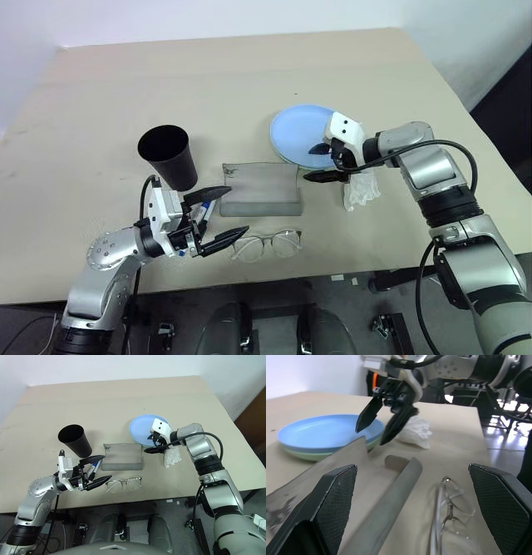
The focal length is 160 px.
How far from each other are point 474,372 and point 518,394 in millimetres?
78

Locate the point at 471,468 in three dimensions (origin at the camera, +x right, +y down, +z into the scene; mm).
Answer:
(46, 7, 103)

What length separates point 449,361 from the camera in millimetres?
247

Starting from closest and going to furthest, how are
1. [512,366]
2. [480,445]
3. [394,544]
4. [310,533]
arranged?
[310,533] < [394,544] < [512,366] < [480,445]

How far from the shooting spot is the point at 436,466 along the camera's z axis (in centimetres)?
25.0

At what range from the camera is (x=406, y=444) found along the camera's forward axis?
11.49 inches

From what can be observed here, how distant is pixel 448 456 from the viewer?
0.905ft

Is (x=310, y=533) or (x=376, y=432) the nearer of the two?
(x=310, y=533)

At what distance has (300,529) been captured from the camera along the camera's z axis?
5.5 cm

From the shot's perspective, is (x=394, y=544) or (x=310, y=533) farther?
(x=394, y=544)

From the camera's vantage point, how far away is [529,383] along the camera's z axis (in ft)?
0.78

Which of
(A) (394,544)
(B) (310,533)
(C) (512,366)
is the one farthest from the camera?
(C) (512,366)

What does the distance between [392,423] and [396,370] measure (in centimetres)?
7.4

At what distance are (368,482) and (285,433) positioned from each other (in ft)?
0.66

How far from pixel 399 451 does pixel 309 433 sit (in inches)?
7.41

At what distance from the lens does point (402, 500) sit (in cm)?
16.9

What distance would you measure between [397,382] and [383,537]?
0.22 metres

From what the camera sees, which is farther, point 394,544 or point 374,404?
point 374,404

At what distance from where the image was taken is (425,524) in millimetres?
163

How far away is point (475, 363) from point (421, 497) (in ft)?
0.71

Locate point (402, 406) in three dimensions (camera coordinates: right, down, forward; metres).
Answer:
(0.004, -0.074, 0.244)

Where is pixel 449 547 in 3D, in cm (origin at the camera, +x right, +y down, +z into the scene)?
(4.2, 7.6, 13.6)

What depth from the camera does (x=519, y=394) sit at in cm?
25.5
